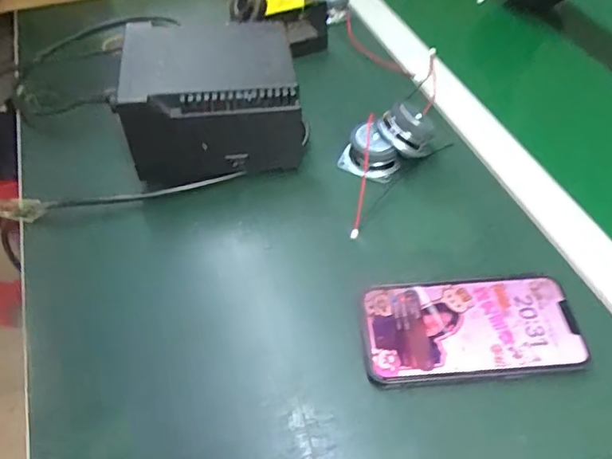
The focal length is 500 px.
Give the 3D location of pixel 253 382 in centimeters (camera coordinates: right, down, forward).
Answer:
(-3.5, 10.2, 33.1)

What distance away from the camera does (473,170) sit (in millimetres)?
442

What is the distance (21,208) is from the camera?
417 millimetres

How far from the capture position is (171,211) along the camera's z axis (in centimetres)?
43.2

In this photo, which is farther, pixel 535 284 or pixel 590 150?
pixel 590 150

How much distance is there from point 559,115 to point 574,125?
0.029 m

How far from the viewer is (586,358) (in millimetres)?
324

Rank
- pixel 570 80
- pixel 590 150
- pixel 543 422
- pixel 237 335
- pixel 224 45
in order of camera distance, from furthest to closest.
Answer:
pixel 590 150 > pixel 570 80 > pixel 224 45 > pixel 237 335 > pixel 543 422

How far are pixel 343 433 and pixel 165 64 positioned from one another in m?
0.299

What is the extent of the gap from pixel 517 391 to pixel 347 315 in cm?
11.8

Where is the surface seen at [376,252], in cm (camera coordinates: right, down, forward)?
(5.5, 1.8, 38.9)

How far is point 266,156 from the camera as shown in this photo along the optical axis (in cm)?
42.7

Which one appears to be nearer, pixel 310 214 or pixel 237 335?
pixel 237 335

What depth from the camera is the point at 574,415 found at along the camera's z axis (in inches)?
12.14

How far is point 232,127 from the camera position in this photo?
1.304ft

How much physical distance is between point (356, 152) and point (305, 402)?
0.223 m

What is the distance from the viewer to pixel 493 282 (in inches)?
14.21

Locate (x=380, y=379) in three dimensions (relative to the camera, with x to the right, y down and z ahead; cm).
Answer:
(4.8, 9.8, 32.3)

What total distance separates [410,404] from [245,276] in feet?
0.511

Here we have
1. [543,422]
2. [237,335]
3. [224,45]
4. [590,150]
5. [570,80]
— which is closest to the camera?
[543,422]

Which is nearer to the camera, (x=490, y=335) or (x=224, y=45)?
(x=490, y=335)

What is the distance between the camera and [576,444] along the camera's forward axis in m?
0.301

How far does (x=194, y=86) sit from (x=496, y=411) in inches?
12.13
